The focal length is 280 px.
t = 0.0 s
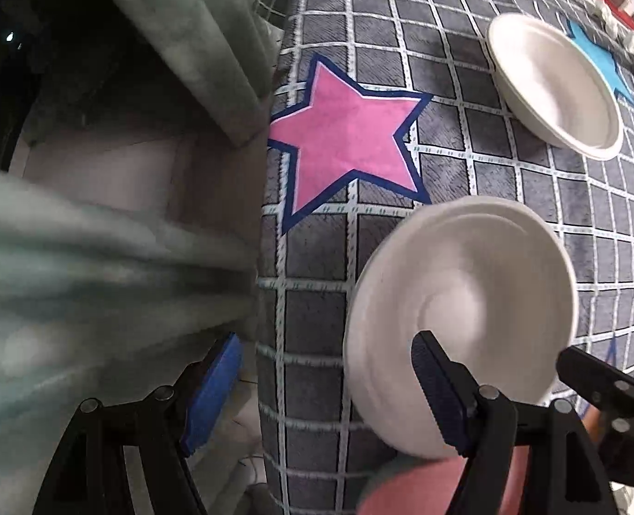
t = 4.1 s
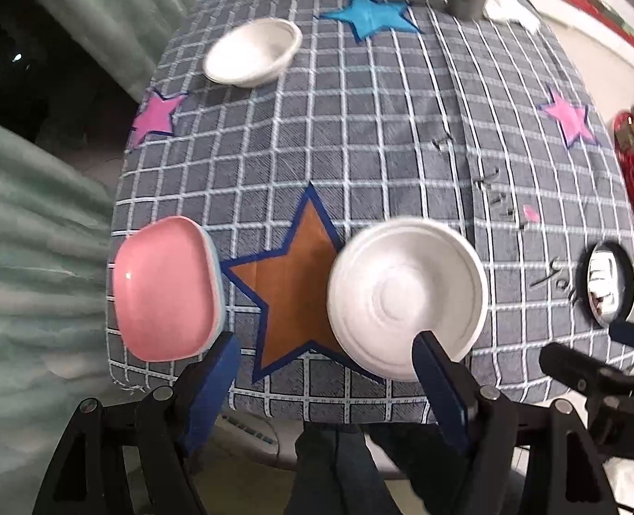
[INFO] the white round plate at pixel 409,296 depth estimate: 0.27 meters
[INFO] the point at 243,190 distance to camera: 0.31 meters
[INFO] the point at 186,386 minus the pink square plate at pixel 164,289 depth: -0.22 meters
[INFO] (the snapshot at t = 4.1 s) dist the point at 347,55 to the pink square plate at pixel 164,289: 0.39 meters
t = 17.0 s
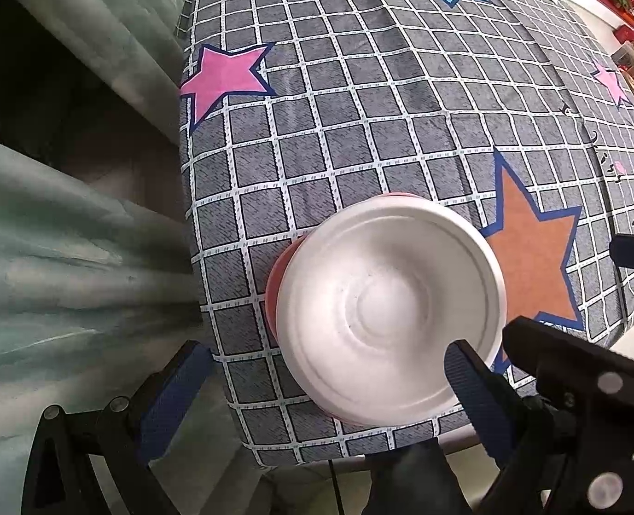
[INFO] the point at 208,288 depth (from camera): 0.20 meters
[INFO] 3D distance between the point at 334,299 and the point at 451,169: 0.14 meters
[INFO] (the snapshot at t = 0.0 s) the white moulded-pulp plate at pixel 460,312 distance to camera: 0.16 meters
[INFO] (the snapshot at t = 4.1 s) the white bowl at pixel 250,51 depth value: 0.34 meters
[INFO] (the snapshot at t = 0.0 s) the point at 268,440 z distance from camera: 0.17 meters
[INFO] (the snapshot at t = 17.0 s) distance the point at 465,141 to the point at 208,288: 0.24 meters
